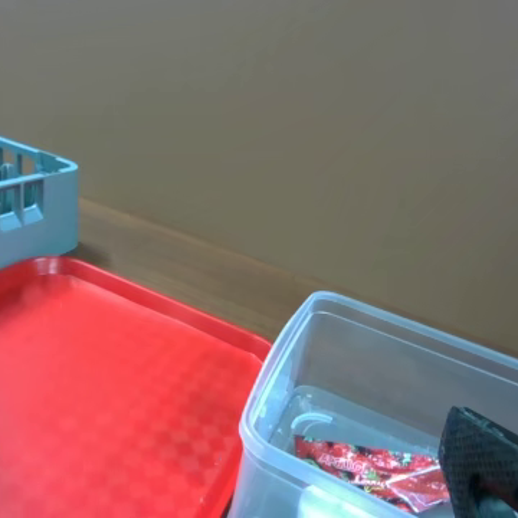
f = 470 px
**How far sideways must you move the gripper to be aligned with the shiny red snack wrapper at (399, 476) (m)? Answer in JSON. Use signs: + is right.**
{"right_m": 0.125}

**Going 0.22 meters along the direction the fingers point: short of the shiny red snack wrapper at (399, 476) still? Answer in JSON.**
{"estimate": false}

